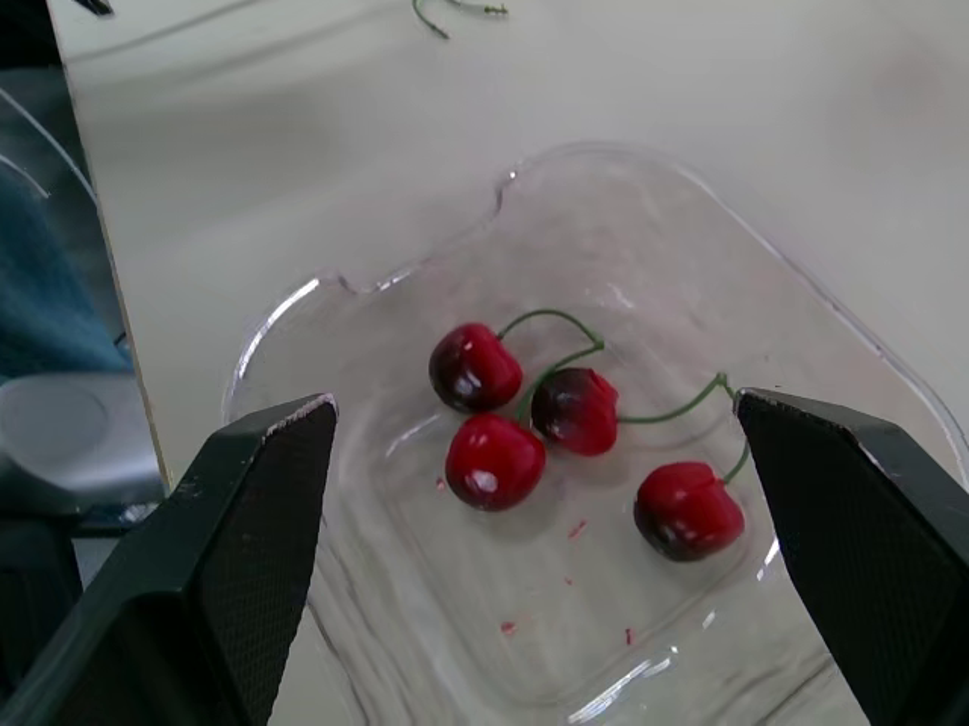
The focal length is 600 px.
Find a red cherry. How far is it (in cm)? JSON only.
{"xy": [495, 460], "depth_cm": 19.3}
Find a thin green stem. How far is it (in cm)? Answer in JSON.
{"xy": [597, 347], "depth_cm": 22.6}
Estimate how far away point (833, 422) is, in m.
0.076
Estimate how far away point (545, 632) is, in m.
0.190
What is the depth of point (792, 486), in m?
0.085
